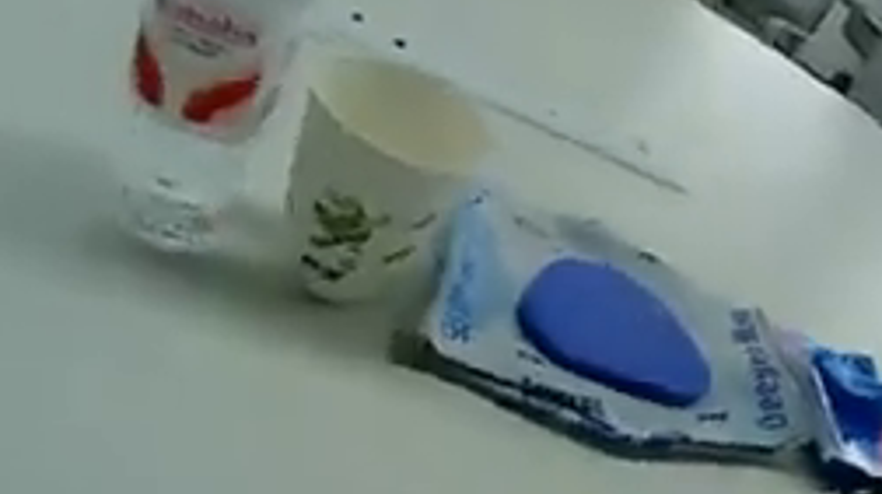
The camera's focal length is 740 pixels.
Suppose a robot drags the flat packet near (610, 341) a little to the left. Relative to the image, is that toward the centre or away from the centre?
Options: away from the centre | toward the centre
toward the centre
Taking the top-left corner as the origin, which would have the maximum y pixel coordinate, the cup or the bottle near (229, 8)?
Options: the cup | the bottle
the cup
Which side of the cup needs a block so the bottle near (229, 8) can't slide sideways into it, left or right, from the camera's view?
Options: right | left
left
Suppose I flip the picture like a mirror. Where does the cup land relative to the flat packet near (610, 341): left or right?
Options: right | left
right
